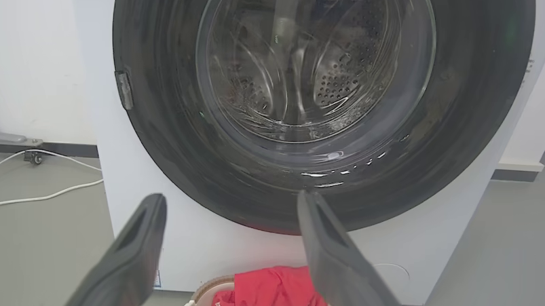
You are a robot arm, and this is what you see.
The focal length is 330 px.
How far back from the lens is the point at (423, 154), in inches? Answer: 18.5 inches.
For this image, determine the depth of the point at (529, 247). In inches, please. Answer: 36.0 inches.
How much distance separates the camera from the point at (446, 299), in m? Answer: 0.732 metres.
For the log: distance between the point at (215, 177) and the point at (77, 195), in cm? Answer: 69.0 centimetres.
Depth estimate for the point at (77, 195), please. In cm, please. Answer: 94.6 centimetres.
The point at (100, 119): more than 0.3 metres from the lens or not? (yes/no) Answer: Yes.
